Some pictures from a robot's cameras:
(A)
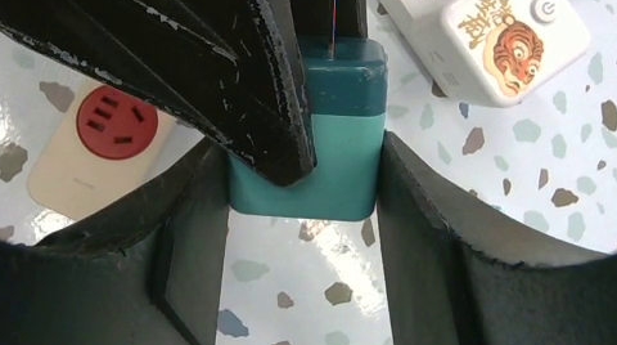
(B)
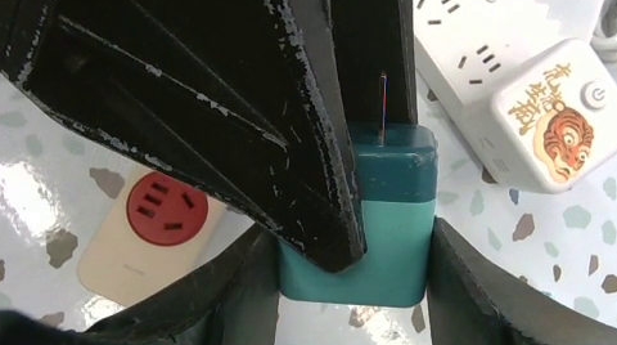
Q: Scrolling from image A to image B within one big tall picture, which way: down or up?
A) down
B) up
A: B
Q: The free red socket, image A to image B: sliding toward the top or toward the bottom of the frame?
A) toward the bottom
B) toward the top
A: A
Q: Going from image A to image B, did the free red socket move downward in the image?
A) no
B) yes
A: B
